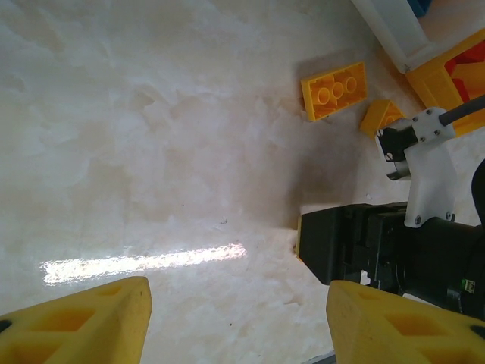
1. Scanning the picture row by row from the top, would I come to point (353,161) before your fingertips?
yes
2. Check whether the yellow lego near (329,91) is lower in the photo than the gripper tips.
no
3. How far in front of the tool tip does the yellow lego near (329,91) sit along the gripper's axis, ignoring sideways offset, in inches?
7.1 inches
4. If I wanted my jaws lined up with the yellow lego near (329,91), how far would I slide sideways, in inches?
2.8 inches right
